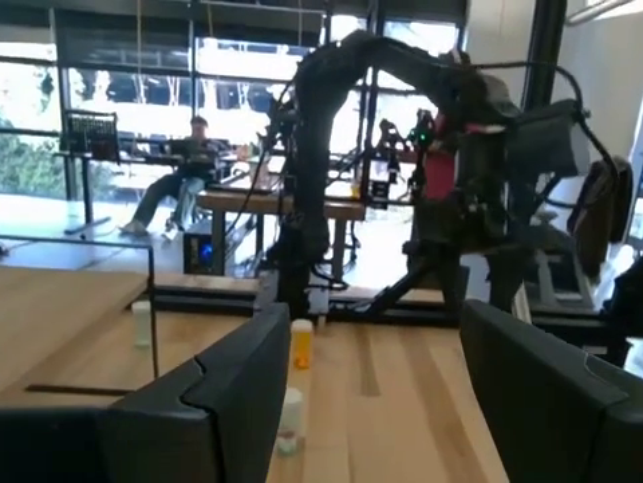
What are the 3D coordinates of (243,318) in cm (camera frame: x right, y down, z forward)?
(-13.2, 13.0, 73.9)

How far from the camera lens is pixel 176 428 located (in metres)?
0.05

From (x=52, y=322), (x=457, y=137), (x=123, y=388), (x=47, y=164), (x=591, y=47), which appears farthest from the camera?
(x=47, y=164)

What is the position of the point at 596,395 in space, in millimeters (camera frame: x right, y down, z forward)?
(39, 22, 59)

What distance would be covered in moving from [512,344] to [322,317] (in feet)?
2.17

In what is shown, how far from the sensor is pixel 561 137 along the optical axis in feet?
1.30

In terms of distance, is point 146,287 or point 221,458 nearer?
point 221,458

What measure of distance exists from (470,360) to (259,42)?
4381 millimetres

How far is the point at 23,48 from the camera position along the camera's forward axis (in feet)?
13.50

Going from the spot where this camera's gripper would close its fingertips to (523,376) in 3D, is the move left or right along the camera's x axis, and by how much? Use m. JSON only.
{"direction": "right", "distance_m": 0.022}

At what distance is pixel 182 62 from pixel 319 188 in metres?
3.89

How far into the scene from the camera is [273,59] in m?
3.82

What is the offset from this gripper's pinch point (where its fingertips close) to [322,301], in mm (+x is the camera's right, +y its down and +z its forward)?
(-12, 84, 652)

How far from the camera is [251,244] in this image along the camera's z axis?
3252 mm

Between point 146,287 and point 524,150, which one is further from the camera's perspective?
point 146,287

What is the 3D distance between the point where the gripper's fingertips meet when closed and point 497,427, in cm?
3.6

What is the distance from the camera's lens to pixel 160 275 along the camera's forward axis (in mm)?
889

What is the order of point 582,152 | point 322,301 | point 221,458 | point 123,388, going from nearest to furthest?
point 221,458 < point 582,152 < point 123,388 < point 322,301

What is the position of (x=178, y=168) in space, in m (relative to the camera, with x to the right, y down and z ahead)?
(-1.324, -0.679, 4.076)

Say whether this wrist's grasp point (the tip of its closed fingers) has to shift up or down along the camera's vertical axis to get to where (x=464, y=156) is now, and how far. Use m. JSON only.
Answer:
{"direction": "up", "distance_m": 0.113}

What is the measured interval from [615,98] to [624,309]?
3.96 m

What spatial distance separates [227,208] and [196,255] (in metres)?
0.81

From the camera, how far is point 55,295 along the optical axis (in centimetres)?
40.8

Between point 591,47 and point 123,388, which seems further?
point 591,47

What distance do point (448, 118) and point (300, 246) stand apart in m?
0.32

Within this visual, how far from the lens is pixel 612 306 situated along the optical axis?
2.549 feet

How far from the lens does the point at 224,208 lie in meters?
2.00
